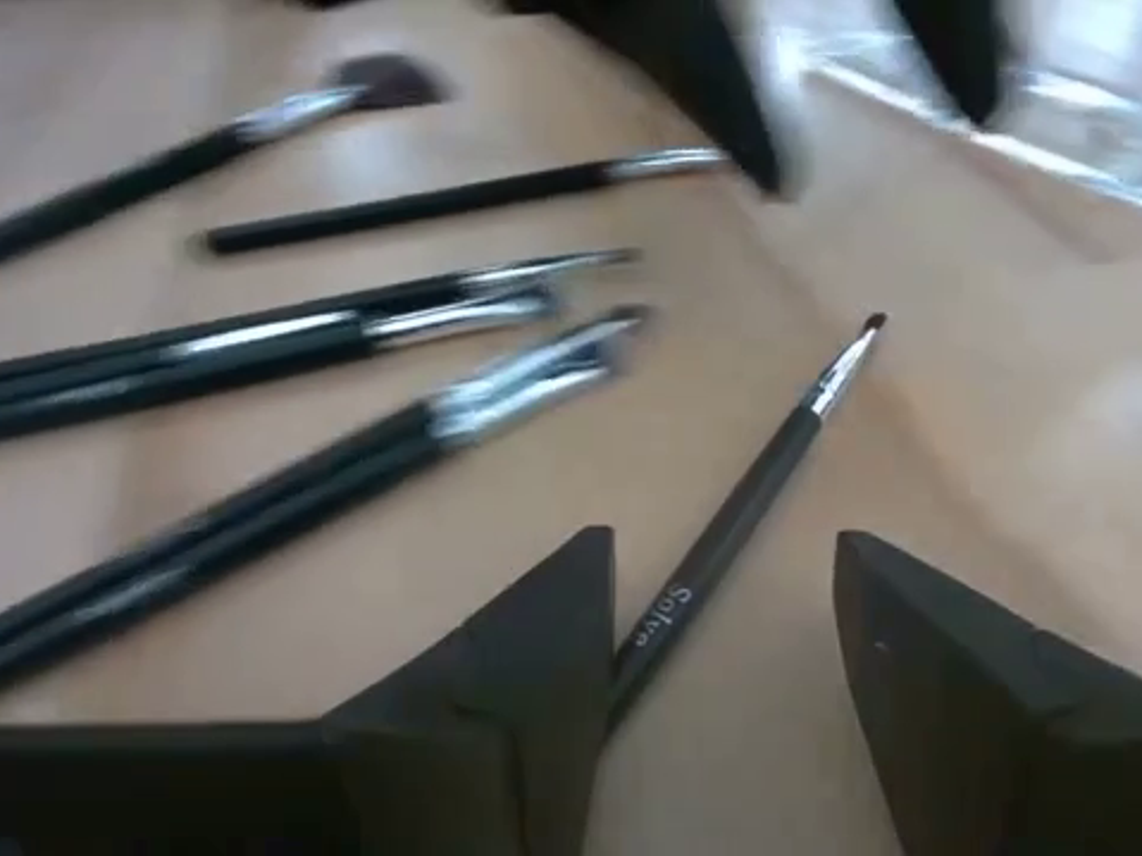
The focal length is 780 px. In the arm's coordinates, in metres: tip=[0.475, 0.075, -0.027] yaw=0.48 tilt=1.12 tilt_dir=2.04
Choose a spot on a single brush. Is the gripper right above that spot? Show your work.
Single brush: pixel (690, 597)
Going straight down, the gripper lands at: (726, 612)
Gap right in the picture ≈ -0.006 m
Gap up in the picture ≈ 0.001 m
Picture right, in the arm's axes = (cos(yaw), sin(yaw)) = (cos(0.48), sin(0.48)) = (0.887, 0.462)
Picture up, in the arm's axes = (-sin(yaw), cos(yaw)) = (-0.462, 0.887)
Move = gap right × picture right + gap up × picture up = -0.006 × (0.887, 0.462) + 0.001 × (-0.462, 0.887) = (-0.006, -0.002) m
Goal = tip + move = (0.475, 0.075) + (-0.006, -0.002) = (0.469, 0.073) m
Length of the move = √((-0.006)² + (-0.002)²) = 0.006 m
Lined up (within 0.02 m)? 0.006 < 0.02, so yes
